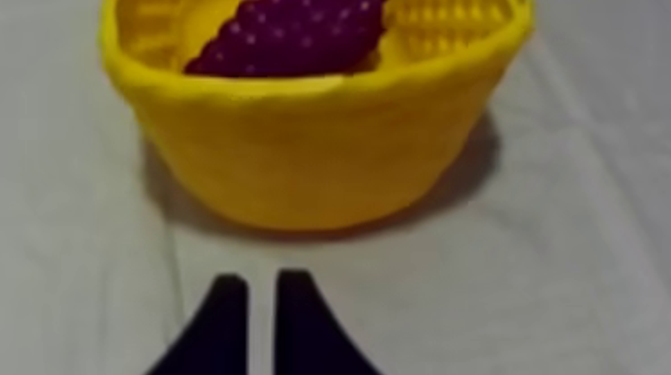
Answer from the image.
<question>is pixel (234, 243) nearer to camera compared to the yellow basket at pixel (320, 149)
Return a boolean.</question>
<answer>false</answer>
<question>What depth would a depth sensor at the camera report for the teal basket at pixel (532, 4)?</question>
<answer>not in frame</answer>
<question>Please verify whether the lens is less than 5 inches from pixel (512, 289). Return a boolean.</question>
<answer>false</answer>
